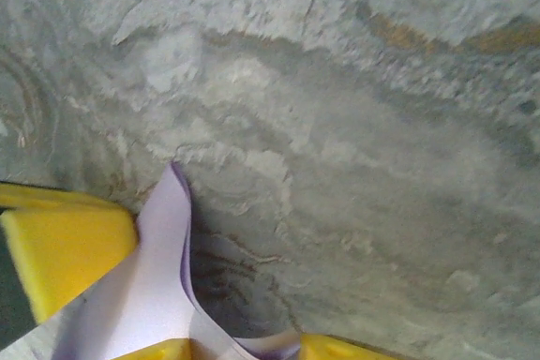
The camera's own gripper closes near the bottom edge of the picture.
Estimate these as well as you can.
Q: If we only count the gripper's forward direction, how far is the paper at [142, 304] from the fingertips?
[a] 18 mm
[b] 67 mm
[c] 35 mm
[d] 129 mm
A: [c] 35 mm
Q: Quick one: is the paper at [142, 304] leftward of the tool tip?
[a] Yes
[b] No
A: [a] Yes
